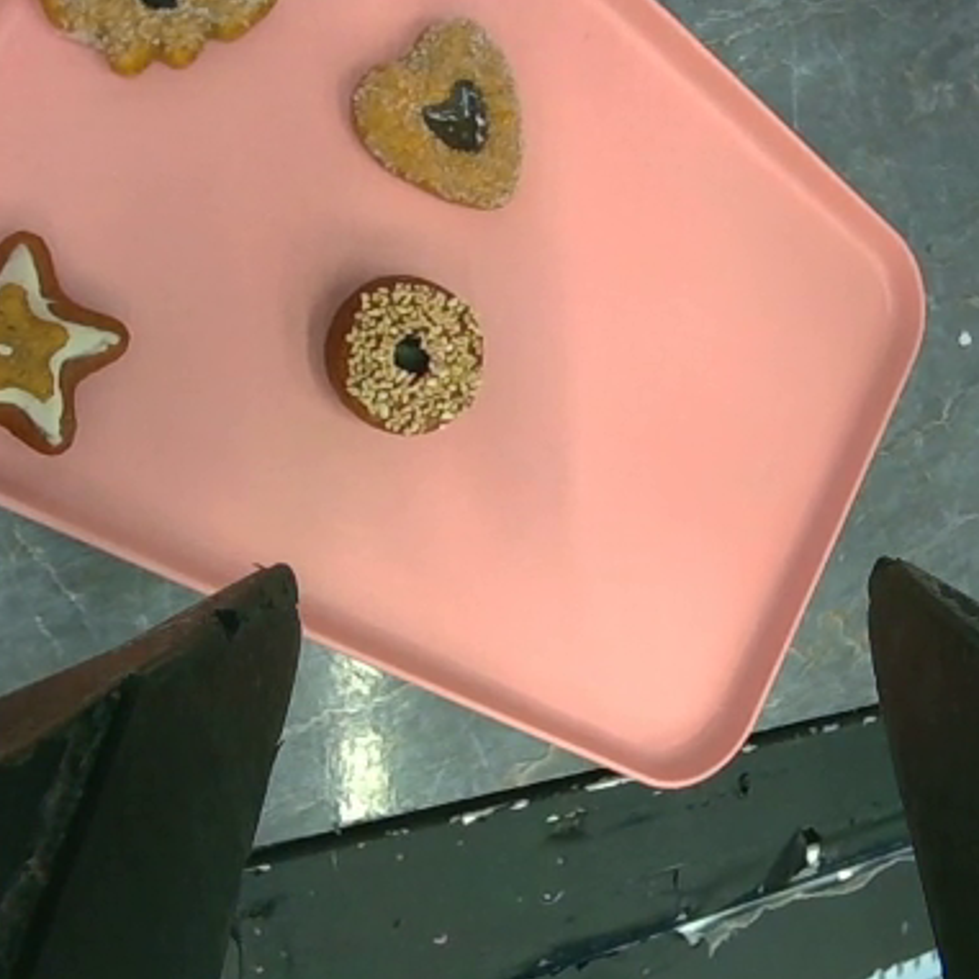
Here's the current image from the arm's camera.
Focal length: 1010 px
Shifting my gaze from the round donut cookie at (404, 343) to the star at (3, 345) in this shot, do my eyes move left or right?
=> Left
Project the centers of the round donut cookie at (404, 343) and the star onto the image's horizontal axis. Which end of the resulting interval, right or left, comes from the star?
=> Left
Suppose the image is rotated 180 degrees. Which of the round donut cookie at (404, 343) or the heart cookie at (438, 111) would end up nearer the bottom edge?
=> The heart cookie
